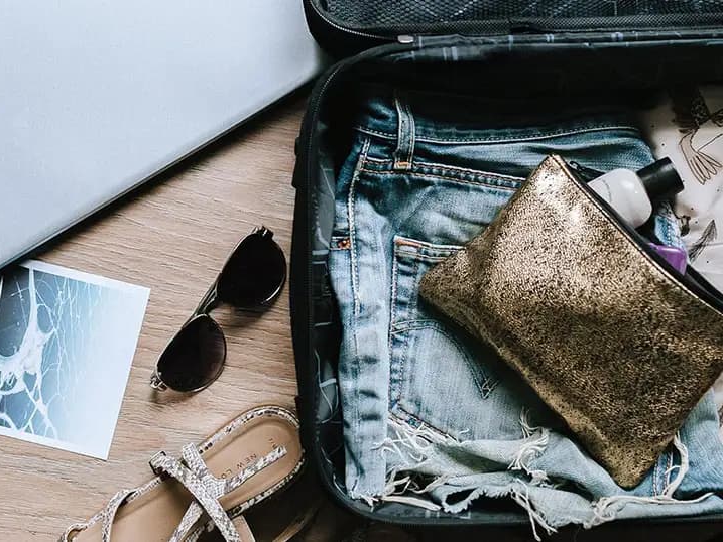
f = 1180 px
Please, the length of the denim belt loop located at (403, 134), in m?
0.057 metres
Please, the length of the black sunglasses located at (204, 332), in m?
0.142 metres
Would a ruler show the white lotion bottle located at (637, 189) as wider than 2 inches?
no
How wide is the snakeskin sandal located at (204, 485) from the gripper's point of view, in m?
0.080 metres
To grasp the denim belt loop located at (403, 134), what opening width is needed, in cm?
1.3 centimetres
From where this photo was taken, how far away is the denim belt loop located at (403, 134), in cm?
85.7 centimetres
